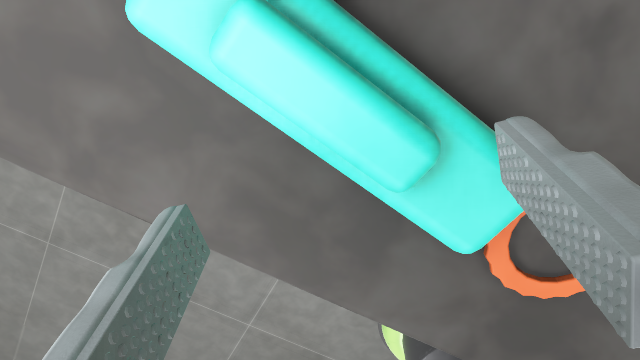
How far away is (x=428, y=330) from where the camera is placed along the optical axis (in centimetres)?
24.5

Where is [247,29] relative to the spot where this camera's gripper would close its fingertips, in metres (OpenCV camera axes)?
(-0.030, -0.052, -0.012)

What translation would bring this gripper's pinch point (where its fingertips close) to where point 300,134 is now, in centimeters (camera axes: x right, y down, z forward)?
(-1.5, -2.3, 2.3)

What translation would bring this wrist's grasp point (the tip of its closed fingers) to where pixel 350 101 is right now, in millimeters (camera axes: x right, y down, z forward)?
(3, -31, -2)

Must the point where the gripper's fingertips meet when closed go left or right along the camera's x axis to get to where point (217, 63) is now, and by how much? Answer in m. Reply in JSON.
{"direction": "left", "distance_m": 0.041}

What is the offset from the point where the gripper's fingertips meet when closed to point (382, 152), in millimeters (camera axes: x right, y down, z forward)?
(15, -14, 5)

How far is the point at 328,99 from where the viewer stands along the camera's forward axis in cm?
14.3

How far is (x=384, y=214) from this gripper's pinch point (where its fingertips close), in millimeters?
72

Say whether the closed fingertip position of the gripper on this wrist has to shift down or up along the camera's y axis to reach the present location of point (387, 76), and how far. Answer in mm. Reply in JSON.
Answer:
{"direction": "up", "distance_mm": 43}

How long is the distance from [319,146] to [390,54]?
1.74 inches

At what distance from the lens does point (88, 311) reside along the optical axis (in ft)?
0.346

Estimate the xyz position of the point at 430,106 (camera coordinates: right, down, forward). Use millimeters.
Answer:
(42, -28, 163)

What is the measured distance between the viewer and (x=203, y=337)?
1302 millimetres

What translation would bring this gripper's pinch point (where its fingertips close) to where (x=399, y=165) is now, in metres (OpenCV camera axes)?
(0.022, -0.010, 0.007)

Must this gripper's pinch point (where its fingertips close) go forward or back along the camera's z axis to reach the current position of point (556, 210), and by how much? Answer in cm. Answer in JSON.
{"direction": "back", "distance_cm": 4.8}

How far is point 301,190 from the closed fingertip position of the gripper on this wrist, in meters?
0.064

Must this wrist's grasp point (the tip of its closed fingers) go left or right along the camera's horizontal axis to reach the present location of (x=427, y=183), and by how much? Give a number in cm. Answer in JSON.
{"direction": "right", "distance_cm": 3.7}

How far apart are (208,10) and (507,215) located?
0.144 meters

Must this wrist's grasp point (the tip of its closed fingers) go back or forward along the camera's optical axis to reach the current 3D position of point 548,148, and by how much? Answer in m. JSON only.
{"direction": "back", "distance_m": 0.037}
